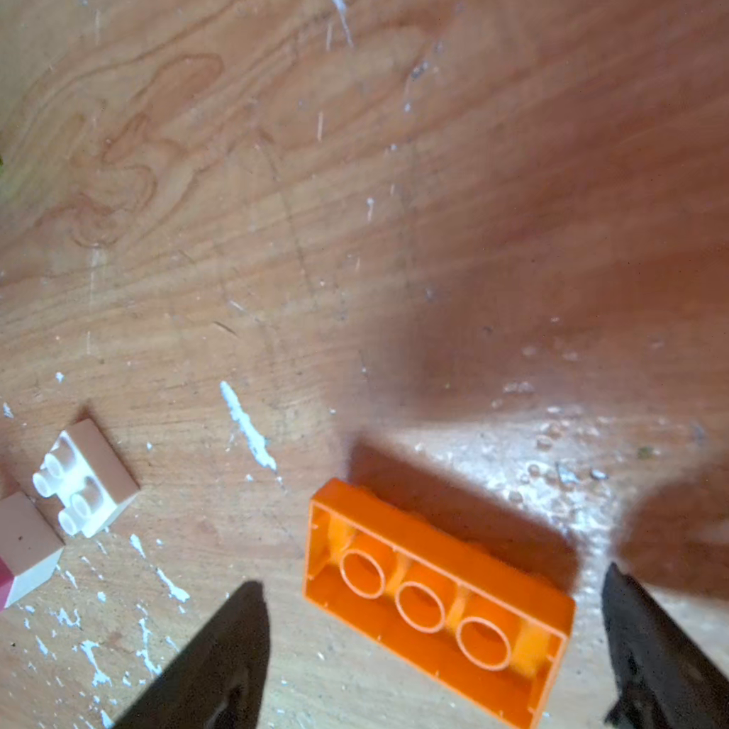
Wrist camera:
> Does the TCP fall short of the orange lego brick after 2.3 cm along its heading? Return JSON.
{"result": false}
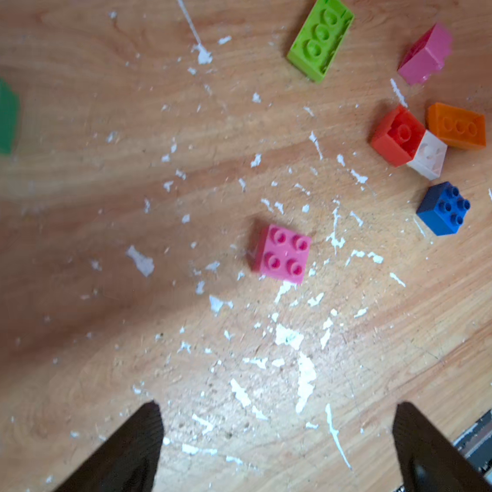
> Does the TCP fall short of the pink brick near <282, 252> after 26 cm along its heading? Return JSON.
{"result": false}
